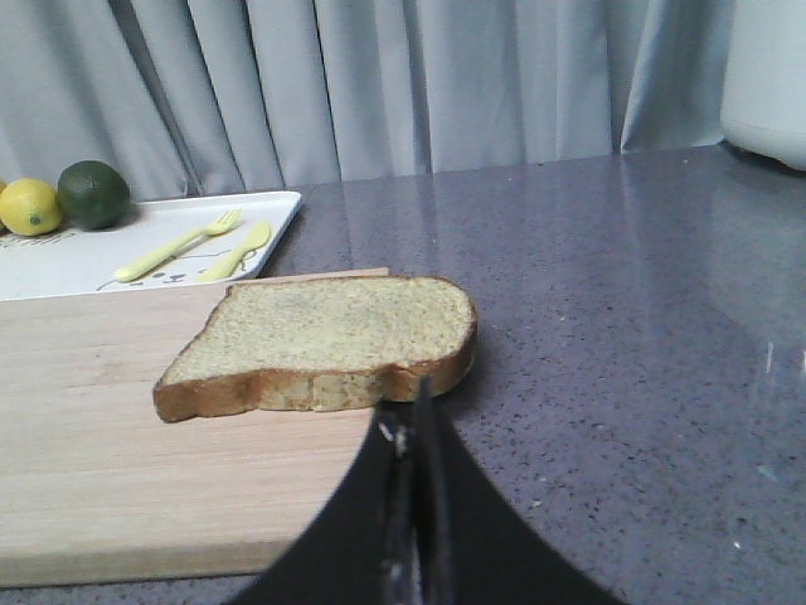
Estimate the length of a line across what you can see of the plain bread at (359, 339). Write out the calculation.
Real span ≈ 14.3 cm
Edge pixels: (180, 352), (475, 331)
Apparent span = √((475 − 180)² + (352 − 331)²) = 296 px
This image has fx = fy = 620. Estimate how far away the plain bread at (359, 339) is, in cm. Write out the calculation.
Distance from the camera = focal length × real span ÷ apparent span = 620 × 14.3 ÷ 296 = 30.0 cm
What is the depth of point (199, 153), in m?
0.755
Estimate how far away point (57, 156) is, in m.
0.763
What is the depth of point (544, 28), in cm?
68.7
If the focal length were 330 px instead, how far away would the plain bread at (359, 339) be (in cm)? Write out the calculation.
Distance from the camera = focal length × real span ÷ apparent span = 330 × 14.3 ÷ 296 = 15.9 cm
